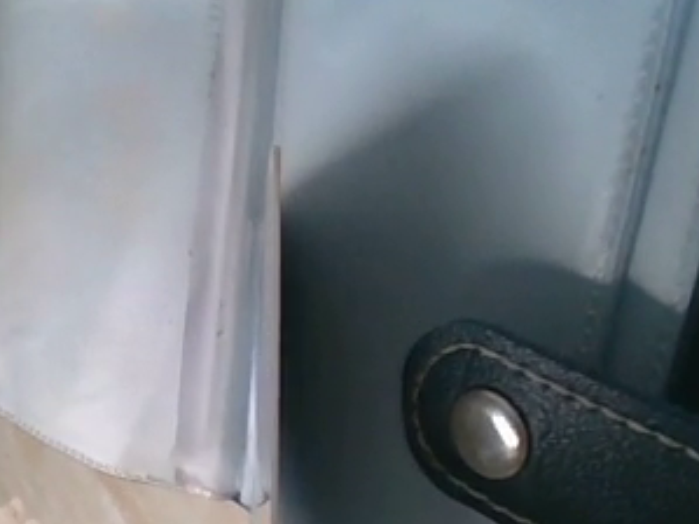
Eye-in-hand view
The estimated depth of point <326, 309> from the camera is 128 mm.
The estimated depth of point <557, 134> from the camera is 97 mm.
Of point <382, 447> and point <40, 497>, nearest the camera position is point <382, 447>.
